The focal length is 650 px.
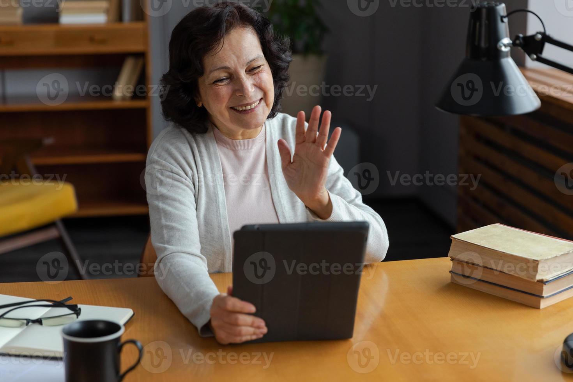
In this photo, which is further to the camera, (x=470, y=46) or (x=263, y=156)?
(x=263, y=156)

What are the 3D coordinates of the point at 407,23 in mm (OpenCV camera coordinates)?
(775, -1073, 4168)

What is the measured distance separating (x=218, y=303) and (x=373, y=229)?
1.67 feet

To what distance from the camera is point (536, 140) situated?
9.00ft

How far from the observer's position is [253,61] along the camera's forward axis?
1604 mm

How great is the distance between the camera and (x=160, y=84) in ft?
5.63

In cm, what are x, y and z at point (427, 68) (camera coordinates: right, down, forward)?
(90, -78, 413)

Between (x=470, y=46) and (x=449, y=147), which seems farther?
(x=449, y=147)

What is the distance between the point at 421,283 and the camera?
1.39 metres

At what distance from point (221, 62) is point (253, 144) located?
24cm

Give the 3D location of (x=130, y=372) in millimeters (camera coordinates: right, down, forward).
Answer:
(-251, 292, 1047)

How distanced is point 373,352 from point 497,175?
2.06m

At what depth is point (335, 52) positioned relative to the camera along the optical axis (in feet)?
13.9

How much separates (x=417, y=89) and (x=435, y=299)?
3.15 m

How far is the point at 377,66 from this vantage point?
13.9 ft

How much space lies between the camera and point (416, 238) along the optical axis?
3.69m

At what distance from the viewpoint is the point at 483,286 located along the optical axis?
1338 mm

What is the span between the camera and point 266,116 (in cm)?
165

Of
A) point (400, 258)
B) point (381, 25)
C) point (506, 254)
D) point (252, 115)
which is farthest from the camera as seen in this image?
point (381, 25)

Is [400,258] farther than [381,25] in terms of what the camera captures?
No

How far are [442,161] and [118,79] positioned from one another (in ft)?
6.53

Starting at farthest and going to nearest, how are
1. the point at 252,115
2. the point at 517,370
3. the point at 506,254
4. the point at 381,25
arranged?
1. the point at 381,25
2. the point at 252,115
3. the point at 506,254
4. the point at 517,370

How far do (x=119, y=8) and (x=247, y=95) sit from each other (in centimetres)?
247
